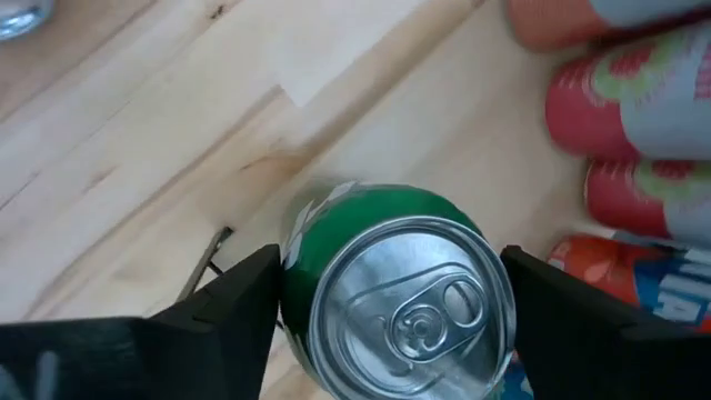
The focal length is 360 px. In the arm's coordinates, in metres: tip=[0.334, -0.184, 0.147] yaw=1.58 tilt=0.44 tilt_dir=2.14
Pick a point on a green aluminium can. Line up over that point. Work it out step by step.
Green aluminium can: at (398, 310)
Where the gripper would land: (392, 262)
Error right in the image: about -0.010 m
Error up in the image: about -0.004 m
Image right, in the arm's axes = (cos(yaw), sin(yaw)) = (cos(1.58), sin(1.58)) = (-0.009, 1.000)
Image up, in the arm's axes = (-sin(yaw), cos(yaw)) = (-1.000, -0.009)
Move = error right * image right + error up * image up = -0.010 * (-0.009, 1.000) + (-0.004) * (-1.000, -0.009) = (0.004, -0.010) m
Goal = tip + move = (0.334, -0.184) + (0.004, -0.010) = (0.338, -0.194) m
Length of the move = sqrt(0.004^2 + (-0.010)^2) = 0.011 m
Lined up already (within 0.02 m)? 0.011 < 0.02, so yes
